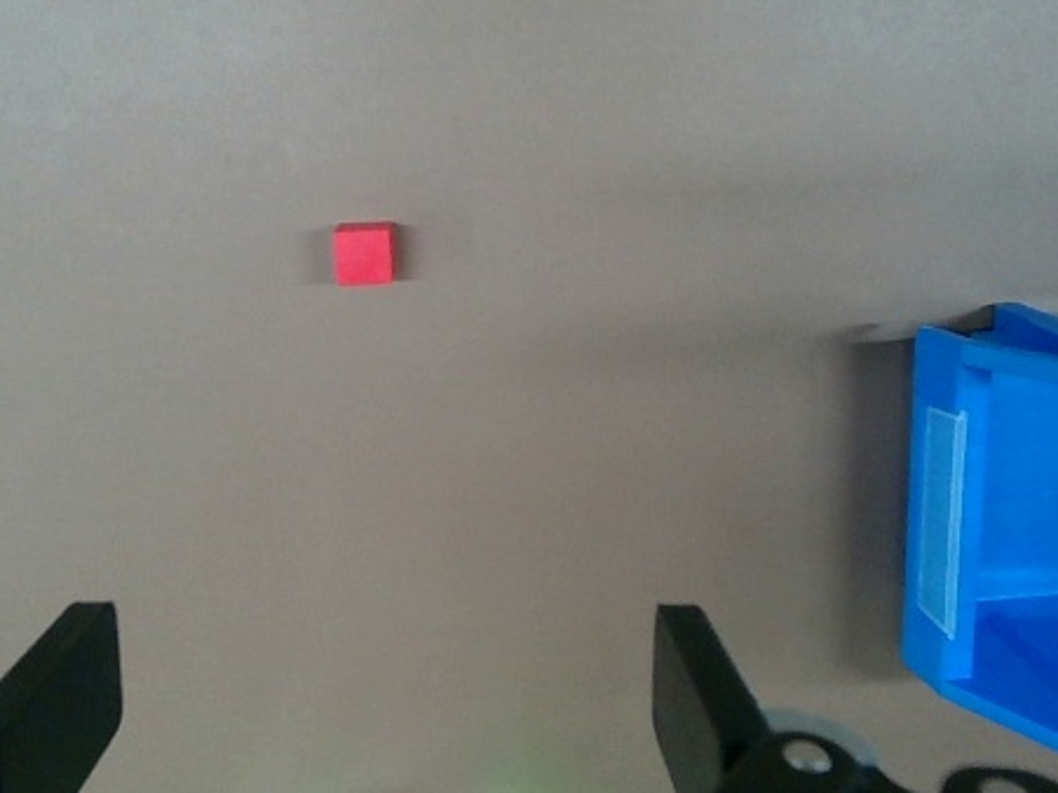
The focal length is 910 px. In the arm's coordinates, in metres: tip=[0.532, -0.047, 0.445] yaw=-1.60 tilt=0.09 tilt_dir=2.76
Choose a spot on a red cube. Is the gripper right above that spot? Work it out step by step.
Red cube: at (364, 252)
Where the gripper would land: (450, 300)
Offset right in the image ≈ -0.051 m
Offset up in the image ≈ 0.036 m
Image right, in the arm's axes = (cos(yaw), sin(yaw)) = (cos(-1.60), sin(-1.60)) = (-0.029, -1.000)
Image up, in the arm's axes = (-sin(yaw), cos(yaw)) = (1.000, -0.029)
Move = offset right · image right + offset up · image up = -0.051 · (-0.029, -1.000) + 0.036 · (1.000, -0.029) = (0.037, 0.050) m
New position = tip + move = (0.532, -0.047) + (0.037, 0.050) = (0.569, 0.003) m
Length of the move = √(0.037² + 0.050²) = 0.062 m
Lined up (within 0.02 m)? 0.062 ≥ 0.02, so no
